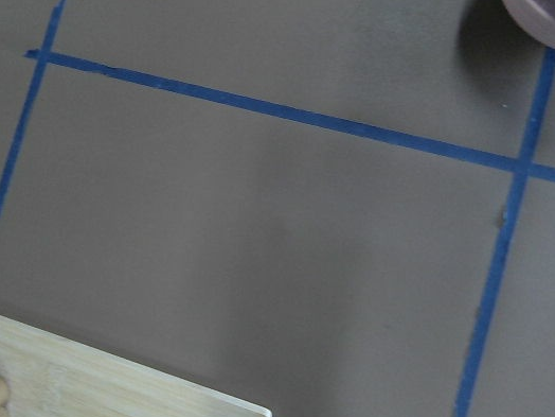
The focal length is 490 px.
Operator: What is the distance between the camera and pixel (445, 379)?
Robot: 36.5cm
Operator: Depth to pixel (242, 211), please.
Robot: 39.7cm
Operator: What's the depth to pixel (181, 87)?
Robot: 41.4cm
